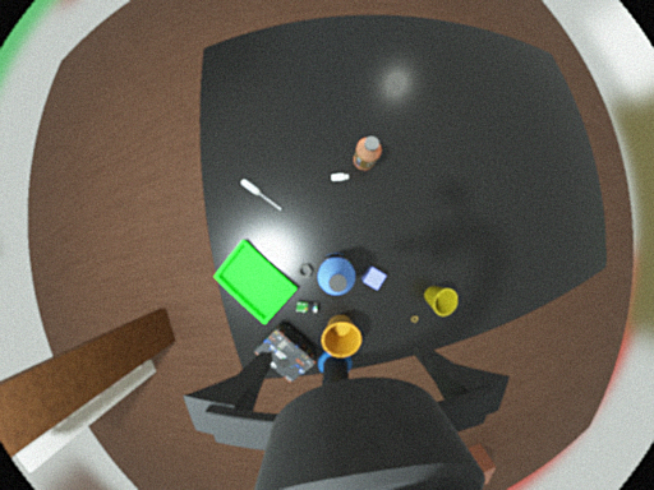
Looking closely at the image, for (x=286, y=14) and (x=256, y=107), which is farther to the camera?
(x=286, y=14)

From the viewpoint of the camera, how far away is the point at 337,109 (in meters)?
0.570

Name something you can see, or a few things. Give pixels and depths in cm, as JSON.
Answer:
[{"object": "cup", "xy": [341, 337], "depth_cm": 58.2}, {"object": "nut", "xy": [300, 273], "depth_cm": 57.3}, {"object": "key", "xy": [282, 360], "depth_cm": 53.0}, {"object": "tray", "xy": [254, 281], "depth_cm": 58.9}, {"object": "bottle", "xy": [336, 280], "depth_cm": 38.0}, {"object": "block", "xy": [373, 277], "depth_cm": 54.7}]

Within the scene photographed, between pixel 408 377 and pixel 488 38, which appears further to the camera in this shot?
pixel 408 377

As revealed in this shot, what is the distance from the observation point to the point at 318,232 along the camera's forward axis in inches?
23.02

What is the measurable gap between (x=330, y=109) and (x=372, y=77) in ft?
0.571

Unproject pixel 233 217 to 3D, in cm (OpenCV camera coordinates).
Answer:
(-24.7, -7.2, 58.7)

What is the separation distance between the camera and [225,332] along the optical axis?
1414mm

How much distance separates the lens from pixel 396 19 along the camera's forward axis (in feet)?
1.798

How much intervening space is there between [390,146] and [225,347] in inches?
60.96

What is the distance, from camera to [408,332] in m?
0.592

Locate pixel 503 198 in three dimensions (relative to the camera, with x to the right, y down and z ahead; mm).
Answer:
(538, -142, 571)

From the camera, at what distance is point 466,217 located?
0.576 metres

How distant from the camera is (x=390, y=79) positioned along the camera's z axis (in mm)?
562

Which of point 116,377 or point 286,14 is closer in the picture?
point 116,377

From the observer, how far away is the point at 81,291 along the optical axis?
1439 mm

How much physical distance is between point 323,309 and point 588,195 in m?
1.209

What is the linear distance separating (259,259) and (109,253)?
74.33 inches
